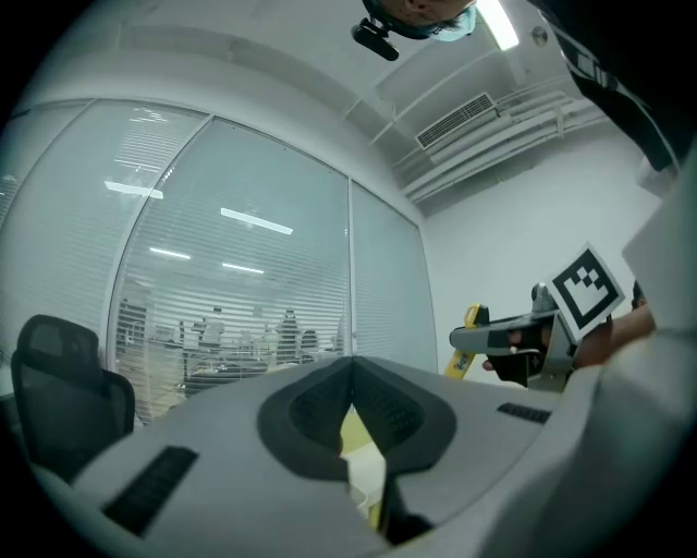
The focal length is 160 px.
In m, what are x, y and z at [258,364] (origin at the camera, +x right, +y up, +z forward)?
(-0.359, -0.345, 0.558)

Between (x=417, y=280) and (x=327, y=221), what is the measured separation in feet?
3.22

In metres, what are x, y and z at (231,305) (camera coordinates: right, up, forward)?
(-0.454, -0.108, 0.549)

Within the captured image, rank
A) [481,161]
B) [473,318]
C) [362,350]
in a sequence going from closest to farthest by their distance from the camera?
[473,318], [362,350], [481,161]

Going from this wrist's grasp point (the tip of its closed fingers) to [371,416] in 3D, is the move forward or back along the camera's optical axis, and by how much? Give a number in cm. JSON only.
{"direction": "back", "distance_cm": 3.3}

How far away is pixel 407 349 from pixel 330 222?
3.405 feet

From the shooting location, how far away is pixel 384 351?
97.5cm

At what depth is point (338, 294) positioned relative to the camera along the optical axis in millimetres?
873

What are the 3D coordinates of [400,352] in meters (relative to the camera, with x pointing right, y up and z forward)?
(0.355, -0.525, 1.063)

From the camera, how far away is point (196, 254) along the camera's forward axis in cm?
49.6

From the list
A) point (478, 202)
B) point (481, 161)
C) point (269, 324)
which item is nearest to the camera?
point (269, 324)

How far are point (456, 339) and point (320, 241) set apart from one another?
0.82 meters

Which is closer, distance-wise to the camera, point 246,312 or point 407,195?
point 246,312

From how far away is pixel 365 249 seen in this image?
109.8cm

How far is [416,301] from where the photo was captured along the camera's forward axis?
1354 millimetres

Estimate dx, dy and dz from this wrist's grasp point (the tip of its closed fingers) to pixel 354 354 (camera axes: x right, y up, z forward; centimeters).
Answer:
(1.9, -35.7, 71.5)

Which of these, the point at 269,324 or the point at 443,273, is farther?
the point at 443,273

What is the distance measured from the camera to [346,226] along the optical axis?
1.05 metres

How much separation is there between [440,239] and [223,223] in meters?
2.02

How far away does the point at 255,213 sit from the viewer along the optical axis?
686mm

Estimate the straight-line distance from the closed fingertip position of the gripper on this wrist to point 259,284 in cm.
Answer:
65.1

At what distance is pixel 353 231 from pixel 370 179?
0.75 metres

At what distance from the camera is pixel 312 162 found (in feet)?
3.28

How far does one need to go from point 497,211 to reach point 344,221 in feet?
5.41

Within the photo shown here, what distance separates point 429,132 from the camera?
4.075 ft

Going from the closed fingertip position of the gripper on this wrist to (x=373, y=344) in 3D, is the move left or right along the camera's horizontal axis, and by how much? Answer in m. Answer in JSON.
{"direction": "right", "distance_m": 0.131}

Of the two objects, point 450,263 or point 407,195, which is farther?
point 407,195
